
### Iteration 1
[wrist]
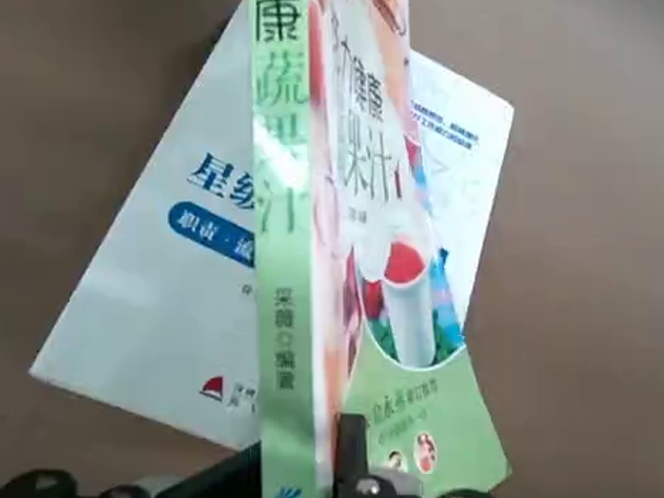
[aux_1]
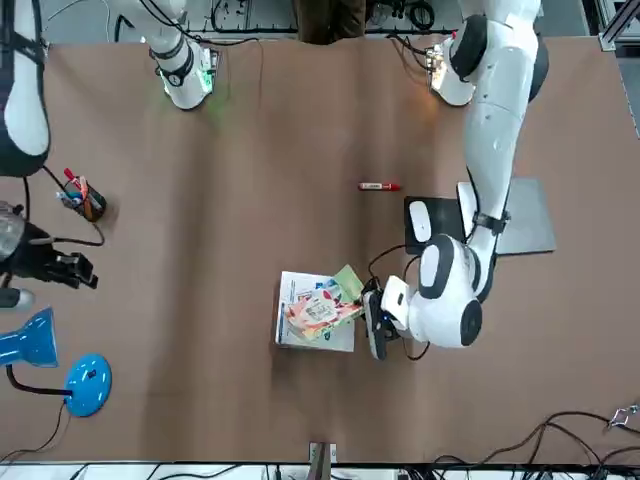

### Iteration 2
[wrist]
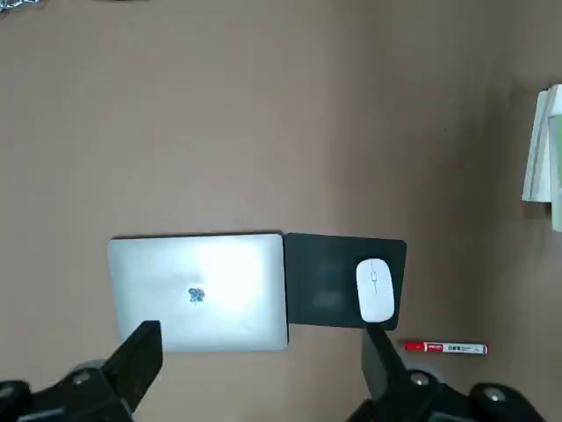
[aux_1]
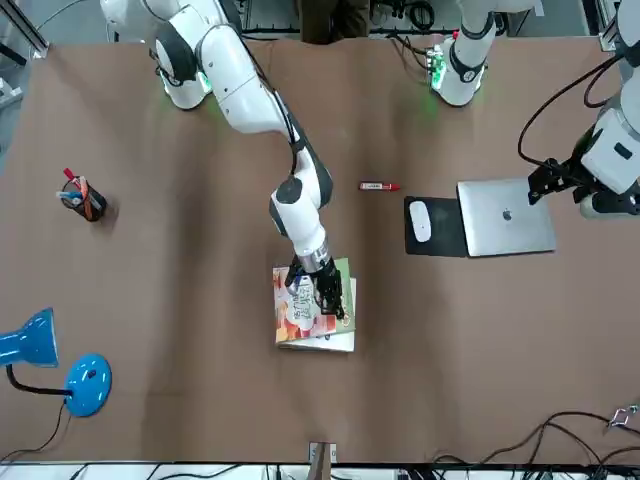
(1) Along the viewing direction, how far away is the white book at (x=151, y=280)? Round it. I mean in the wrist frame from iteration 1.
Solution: 23 cm
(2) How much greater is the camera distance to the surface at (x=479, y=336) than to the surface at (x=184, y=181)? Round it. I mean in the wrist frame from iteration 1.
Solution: 8 cm
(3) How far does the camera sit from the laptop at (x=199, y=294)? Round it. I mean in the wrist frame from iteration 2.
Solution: 59 cm
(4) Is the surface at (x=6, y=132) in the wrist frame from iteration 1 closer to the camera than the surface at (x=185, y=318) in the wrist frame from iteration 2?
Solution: Yes
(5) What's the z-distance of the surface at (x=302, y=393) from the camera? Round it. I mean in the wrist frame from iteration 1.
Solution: 11 cm
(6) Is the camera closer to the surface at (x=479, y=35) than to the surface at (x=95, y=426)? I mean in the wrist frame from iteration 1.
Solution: No
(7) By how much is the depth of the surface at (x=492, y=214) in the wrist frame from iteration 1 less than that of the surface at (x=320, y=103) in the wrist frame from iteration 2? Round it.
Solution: 18 cm
